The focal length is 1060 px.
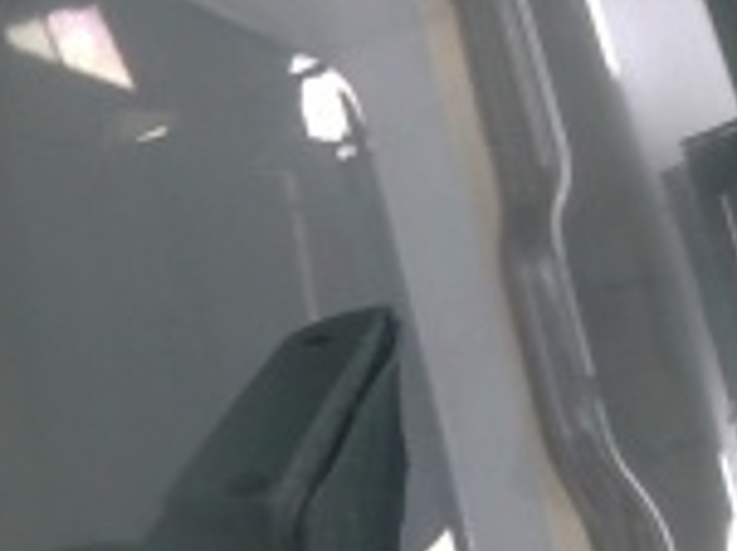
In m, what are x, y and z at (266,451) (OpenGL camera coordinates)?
(-0.007, -0.013, -0.079)

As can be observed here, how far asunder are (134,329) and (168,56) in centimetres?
6.9

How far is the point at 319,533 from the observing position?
2.95 inches

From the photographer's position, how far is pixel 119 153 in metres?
0.223

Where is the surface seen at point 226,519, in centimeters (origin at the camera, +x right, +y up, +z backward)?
(-0.9, -1.6, -7.2)

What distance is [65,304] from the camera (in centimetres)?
19.6

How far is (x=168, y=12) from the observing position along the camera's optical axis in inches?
9.92

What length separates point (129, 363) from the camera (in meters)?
0.205

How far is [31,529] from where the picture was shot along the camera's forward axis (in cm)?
17.0

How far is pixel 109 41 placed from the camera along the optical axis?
231 millimetres

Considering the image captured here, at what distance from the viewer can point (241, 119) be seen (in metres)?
0.264

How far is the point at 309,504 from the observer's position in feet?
0.240

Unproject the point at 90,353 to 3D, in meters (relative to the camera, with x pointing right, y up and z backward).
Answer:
(-0.047, -0.014, -0.198)
